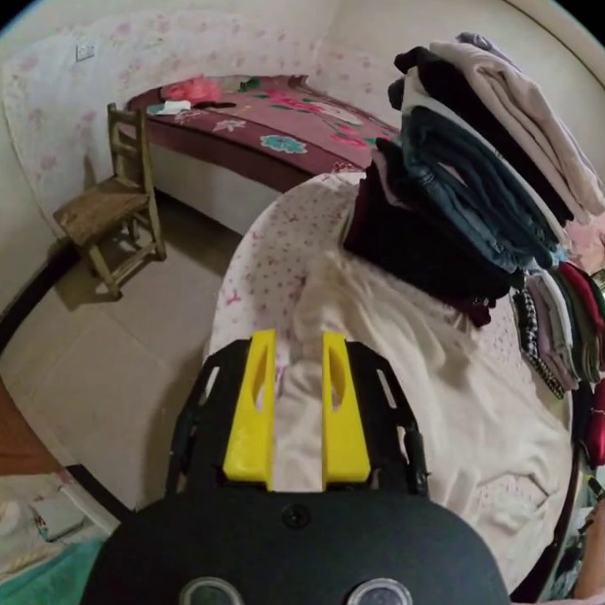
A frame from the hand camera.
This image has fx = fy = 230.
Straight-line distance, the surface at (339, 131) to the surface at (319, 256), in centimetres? Approximately 129.5 centimetres.
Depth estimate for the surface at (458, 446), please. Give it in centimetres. Approximately 31.8 centimetres.
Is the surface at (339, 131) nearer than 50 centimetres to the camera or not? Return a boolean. False
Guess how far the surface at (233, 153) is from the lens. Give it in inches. Approximately 35.9 inches.
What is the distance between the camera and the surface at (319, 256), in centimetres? Approximately 44.0 centimetres.
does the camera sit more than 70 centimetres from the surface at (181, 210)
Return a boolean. True
